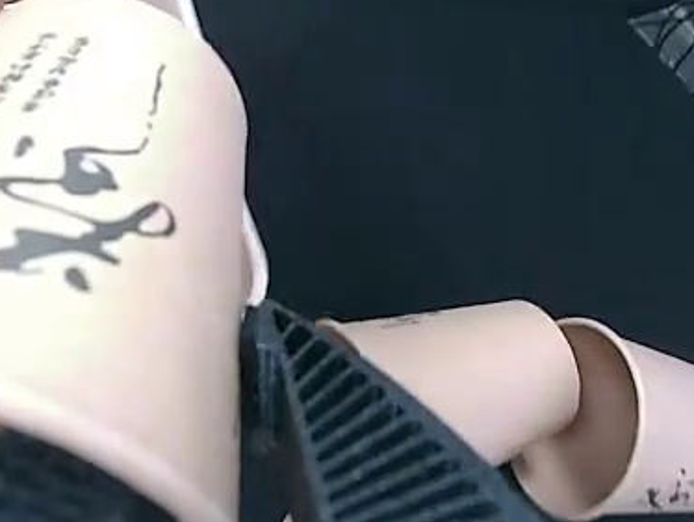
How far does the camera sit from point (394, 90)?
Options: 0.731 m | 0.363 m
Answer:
0.363 m
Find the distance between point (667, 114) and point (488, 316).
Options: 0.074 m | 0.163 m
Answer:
0.163 m
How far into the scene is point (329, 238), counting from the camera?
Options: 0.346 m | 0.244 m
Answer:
0.346 m
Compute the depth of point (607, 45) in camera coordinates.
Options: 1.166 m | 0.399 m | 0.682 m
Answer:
0.399 m
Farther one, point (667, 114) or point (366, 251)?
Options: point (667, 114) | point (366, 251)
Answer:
point (667, 114)
